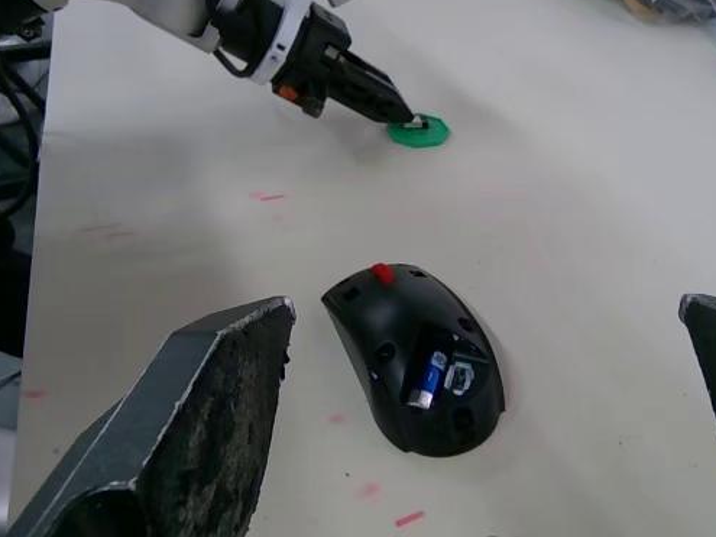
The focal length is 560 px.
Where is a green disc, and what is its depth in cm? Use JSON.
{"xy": [420, 136], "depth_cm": 41.9}
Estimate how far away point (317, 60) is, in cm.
35.8
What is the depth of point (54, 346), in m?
0.26
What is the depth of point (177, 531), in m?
0.06
